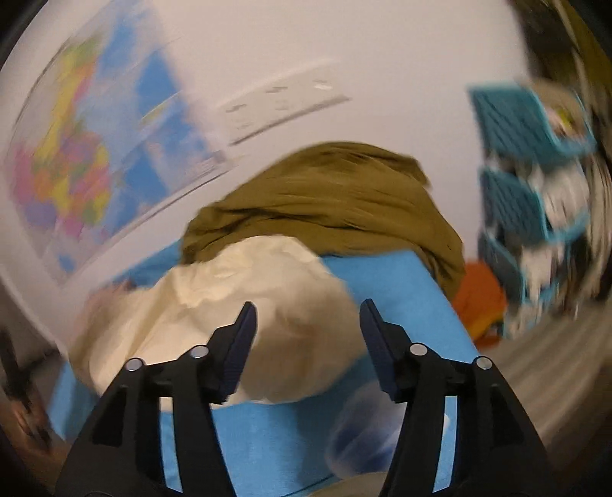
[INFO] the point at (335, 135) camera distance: 15.6 inches
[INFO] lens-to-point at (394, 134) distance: 15.2 inches
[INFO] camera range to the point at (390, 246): 11.3 inches
